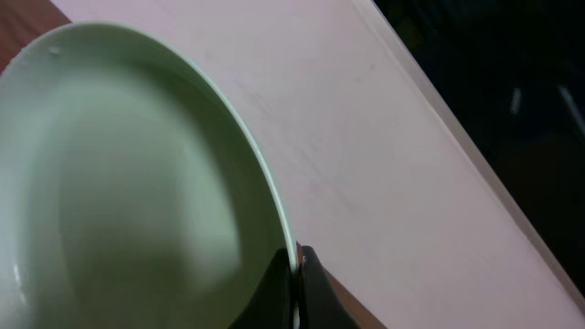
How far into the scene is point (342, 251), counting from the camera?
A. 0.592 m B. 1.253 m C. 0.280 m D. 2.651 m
A
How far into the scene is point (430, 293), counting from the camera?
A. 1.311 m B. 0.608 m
B
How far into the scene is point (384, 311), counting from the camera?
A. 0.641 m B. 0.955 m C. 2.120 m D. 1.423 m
A
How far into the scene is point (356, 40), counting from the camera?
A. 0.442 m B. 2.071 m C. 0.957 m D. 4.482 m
A
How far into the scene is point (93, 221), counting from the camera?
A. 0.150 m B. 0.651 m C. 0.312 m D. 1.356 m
A
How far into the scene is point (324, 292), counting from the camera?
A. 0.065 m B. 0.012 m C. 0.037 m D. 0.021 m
A
